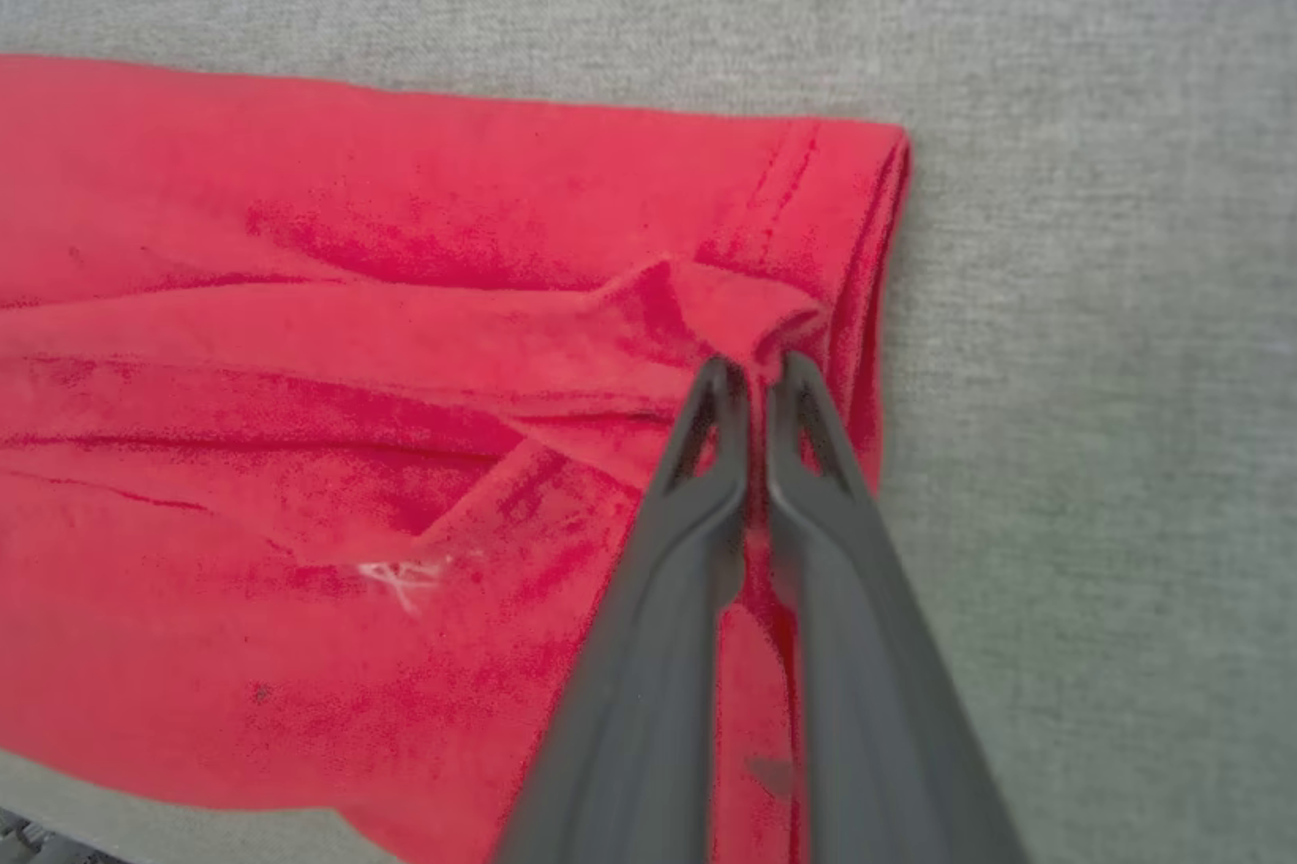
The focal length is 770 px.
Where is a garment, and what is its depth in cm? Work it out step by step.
Pixel: (248, 340)
Edge pixels: (269, 806), (326, 84)
Apparent size = sqrt((326 - 269)^2 + (806 - 84)^2) = 724 px
Real size ≈ 14.3 cm
Distance = focal length * real size / apparent size = 770 * 14.3 / 724 = 15.2 cm
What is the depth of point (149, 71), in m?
0.17
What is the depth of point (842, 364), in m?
0.12
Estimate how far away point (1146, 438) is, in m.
0.12
